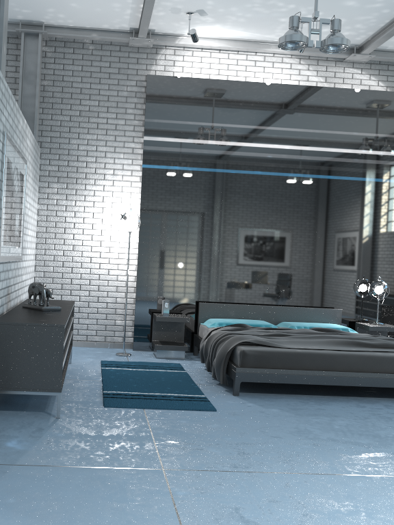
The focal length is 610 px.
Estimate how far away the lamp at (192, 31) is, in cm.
693.8
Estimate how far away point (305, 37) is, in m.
6.96
